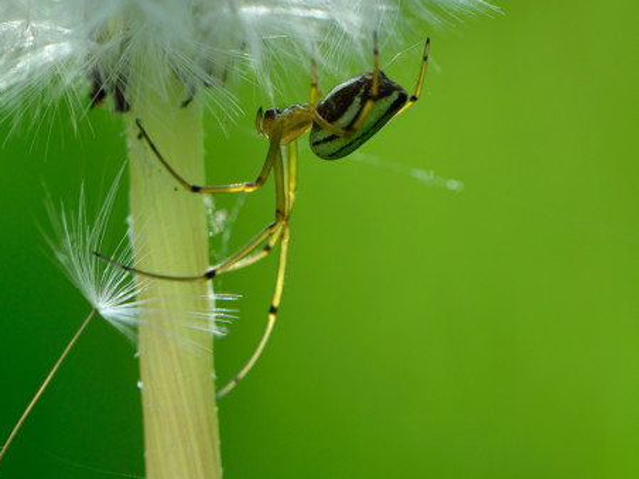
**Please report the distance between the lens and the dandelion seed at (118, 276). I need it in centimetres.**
approximately 8.7 centimetres

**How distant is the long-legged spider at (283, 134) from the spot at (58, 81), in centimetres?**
approximately 1.1 centimetres

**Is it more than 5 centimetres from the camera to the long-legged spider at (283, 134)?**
yes

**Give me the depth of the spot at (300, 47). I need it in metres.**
approximately 0.086 metres

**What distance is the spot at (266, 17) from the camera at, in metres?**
approximately 0.084 metres

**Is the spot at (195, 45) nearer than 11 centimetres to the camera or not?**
yes

